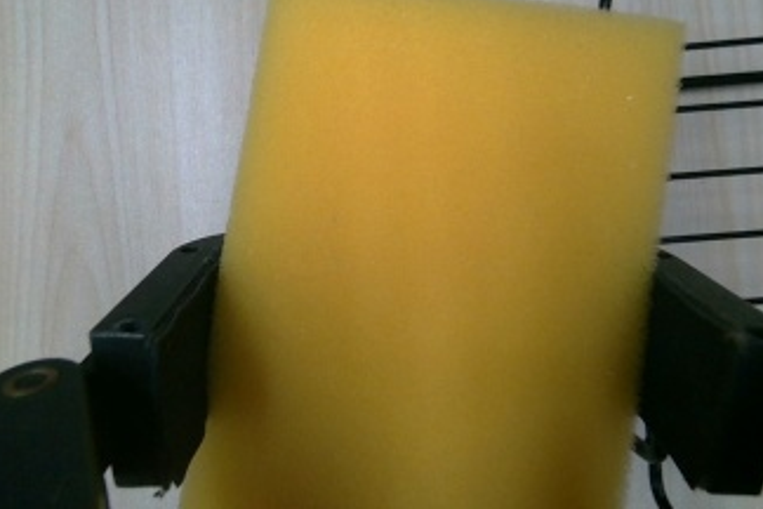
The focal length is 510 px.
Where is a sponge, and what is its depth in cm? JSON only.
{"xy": [441, 236], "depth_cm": 7.5}
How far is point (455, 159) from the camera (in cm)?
7.4
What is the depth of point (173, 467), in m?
0.07
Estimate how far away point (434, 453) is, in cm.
7.6
